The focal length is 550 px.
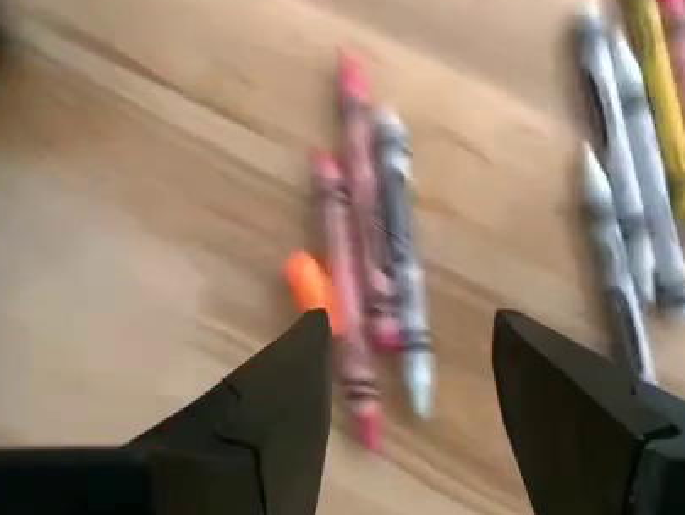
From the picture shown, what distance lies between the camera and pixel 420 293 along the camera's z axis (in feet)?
0.569

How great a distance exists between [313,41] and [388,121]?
0.037 meters

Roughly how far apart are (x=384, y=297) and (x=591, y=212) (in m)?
0.070

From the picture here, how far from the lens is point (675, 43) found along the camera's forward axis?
0.166 m

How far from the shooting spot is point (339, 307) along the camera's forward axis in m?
0.173

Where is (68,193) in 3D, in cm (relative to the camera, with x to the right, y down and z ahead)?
(-9.1, -2.1, 18.6)

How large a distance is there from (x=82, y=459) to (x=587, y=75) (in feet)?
0.580

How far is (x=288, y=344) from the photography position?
8.6 cm

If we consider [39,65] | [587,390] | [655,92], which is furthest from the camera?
[39,65]

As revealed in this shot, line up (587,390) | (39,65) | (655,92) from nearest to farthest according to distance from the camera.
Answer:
(587,390) → (655,92) → (39,65)

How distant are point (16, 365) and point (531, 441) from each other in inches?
6.69

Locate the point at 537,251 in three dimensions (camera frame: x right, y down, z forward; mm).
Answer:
(63, -2, 173)

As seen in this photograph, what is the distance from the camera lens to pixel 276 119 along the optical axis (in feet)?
0.591

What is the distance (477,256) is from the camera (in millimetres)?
174

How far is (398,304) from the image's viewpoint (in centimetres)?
17.2

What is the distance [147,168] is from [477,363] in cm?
12.5

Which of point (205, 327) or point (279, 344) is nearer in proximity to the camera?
point (279, 344)

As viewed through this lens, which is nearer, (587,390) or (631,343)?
(587,390)

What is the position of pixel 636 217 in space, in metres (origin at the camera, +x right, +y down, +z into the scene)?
(0.091, -0.012, 0.163)

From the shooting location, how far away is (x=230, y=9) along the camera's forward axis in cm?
18.2

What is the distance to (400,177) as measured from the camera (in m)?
0.173

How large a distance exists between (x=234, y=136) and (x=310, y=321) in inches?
4.07

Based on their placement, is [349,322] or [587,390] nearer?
[587,390]
